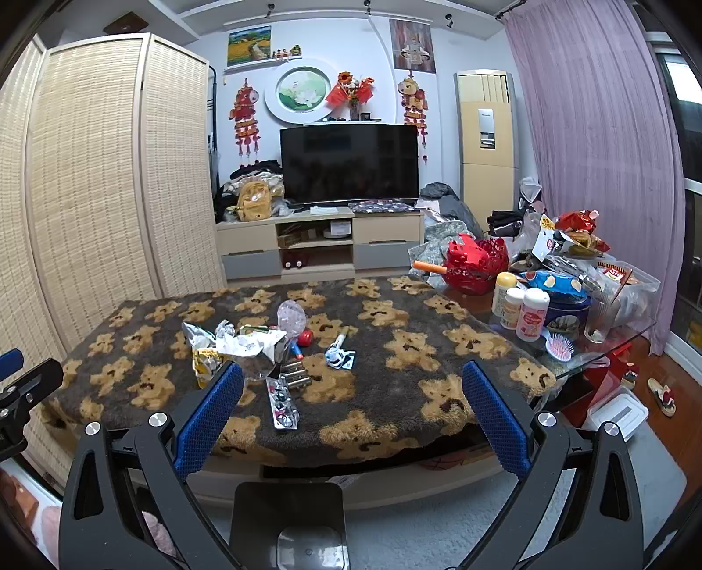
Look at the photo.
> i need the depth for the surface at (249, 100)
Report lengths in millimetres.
About 1770 millimetres.
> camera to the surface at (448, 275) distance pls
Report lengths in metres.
About 0.691 metres.
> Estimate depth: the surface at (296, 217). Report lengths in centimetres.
About 173.7 centimetres.
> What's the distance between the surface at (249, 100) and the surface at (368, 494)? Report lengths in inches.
About 102.5 inches.
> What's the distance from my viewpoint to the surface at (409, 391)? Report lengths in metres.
About 0.385 metres.
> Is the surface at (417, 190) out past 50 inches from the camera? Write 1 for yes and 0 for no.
1
